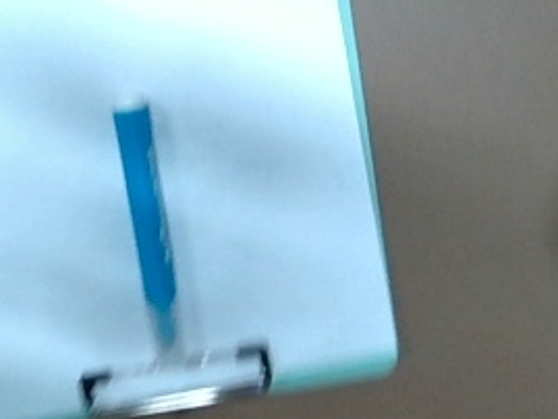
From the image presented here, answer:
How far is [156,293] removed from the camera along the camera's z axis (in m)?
0.375

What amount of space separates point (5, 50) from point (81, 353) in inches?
5.96

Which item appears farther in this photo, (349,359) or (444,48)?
(349,359)

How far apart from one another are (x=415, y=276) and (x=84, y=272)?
0.160 m

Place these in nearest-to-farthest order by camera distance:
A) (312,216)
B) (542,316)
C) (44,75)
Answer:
(44,75), (312,216), (542,316)

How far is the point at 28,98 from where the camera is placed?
354 mm

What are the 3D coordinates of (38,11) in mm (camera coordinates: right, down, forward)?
(-106, -88, 345)

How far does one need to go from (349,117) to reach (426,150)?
40 mm

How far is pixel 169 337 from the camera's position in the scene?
1.286ft

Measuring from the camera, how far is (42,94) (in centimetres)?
35.5

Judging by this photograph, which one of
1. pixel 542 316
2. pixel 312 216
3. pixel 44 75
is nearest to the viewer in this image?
pixel 44 75

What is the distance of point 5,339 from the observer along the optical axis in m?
0.385

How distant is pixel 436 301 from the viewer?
15.87 inches

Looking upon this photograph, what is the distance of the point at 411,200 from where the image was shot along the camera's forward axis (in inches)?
15.27

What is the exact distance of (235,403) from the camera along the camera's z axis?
0.408 metres

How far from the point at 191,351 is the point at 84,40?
15.9cm

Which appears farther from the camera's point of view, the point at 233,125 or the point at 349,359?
the point at 349,359

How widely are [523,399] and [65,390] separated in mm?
230

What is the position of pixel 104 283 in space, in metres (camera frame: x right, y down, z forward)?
(-0.084, 0.036, 0.381)

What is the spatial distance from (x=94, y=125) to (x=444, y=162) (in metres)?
0.162

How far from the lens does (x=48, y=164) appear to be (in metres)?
0.363

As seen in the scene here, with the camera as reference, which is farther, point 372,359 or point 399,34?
point 372,359

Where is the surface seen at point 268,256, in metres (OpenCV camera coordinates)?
(-0.006, 0.022, 0.386)
